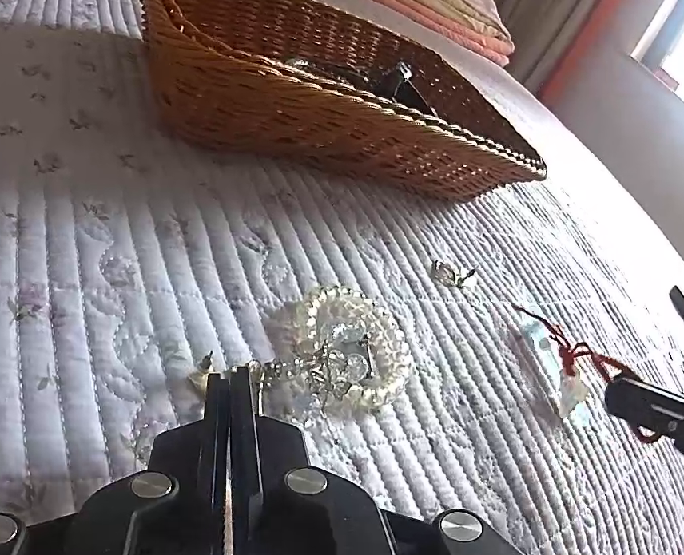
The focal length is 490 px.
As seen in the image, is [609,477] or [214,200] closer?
[214,200]

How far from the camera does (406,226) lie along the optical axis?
0.946 feet

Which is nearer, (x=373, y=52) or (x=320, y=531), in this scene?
(x=320, y=531)

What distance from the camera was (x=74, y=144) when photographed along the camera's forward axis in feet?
0.615

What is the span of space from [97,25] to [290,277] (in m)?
0.243

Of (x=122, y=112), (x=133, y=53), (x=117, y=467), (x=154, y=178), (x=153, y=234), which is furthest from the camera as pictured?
(x=133, y=53)

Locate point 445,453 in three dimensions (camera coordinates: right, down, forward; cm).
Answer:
(4.4, 6.9, 18.6)

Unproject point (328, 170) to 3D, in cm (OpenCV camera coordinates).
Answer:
(-0.7, -6.2, 28.2)

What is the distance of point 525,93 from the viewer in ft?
4.406

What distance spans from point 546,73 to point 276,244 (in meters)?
2.181

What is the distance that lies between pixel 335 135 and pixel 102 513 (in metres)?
0.218

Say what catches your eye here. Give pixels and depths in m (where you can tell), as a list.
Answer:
- basket (312, 112): 0.220 m
- red cord (572, 354)

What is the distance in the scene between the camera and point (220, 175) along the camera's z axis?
0.227 metres

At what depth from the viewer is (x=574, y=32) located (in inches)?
71.05

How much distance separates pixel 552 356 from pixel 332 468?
0.188m

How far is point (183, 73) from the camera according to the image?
18.9 cm

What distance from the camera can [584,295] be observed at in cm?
38.8

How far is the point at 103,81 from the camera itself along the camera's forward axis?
0.234 m
